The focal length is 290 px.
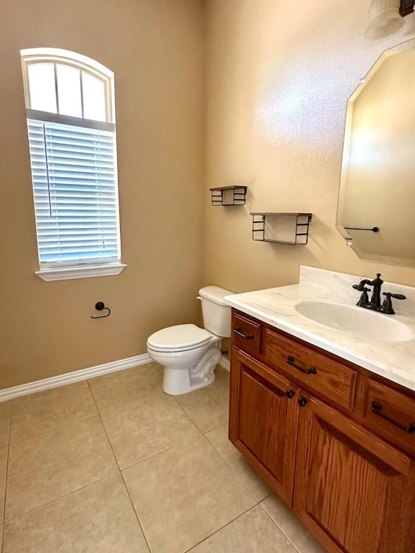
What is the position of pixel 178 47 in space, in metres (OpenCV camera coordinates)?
(-0.24, -1.91, 2.33)

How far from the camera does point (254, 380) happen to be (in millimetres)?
1389

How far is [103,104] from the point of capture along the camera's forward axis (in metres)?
2.23

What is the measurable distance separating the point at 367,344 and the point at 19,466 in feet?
6.11

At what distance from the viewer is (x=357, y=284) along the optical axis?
57.6 inches

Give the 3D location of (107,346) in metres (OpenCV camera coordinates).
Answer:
(-0.86, 0.59, 2.51)

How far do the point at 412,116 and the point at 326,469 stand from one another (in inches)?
58.0

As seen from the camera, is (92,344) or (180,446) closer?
(180,446)

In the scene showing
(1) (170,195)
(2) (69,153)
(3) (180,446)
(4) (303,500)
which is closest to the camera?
(4) (303,500)

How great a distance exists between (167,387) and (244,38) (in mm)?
2633

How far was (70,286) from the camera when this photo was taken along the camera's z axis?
226 cm

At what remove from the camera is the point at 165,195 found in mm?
2518

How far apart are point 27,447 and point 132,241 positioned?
5.06 ft

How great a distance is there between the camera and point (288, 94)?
5.69 ft

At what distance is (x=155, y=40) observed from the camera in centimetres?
223

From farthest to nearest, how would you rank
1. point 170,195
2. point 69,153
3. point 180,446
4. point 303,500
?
point 170,195, point 69,153, point 180,446, point 303,500

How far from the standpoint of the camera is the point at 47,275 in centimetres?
214

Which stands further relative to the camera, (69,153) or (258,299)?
(69,153)

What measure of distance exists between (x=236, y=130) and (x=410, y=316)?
1730 millimetres

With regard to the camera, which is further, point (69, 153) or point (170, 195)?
point (170, 195)

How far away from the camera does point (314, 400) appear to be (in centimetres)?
109

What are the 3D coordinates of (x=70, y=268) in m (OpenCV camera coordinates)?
(-1.05, -0.06, 2.22)

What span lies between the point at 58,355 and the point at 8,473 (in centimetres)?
86
